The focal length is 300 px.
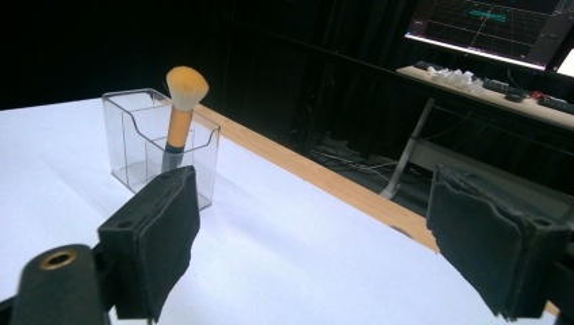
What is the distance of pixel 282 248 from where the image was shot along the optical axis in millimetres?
321

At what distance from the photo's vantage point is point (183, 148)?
276 millimetres

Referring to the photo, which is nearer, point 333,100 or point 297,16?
point 297,16

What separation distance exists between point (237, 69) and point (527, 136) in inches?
61.96

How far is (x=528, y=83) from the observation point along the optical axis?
1.313 metres

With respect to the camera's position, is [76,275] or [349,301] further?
[349,301]

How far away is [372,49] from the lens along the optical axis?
193.1 centimetres

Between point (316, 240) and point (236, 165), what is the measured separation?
0.172 metres

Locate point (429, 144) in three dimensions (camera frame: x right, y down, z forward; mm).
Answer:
(771, -97, 1578)

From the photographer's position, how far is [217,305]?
249 mm

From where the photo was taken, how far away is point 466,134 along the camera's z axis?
157.7cm

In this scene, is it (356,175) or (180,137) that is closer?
(180,137)

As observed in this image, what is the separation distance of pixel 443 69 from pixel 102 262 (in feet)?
4.714

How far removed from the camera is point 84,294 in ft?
0.159

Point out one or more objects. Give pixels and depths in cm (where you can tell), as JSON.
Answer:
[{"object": "cluttered desk", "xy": [488, 84]}, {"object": "organizer", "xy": [145, 138], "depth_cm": 28.7}, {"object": "monitor", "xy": [494, 26], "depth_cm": 129.2}]

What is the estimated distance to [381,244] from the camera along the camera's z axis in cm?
36.0

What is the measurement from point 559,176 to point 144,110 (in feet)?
6.199

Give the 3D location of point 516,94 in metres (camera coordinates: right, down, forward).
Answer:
(0.875, -0.260, 1.111)
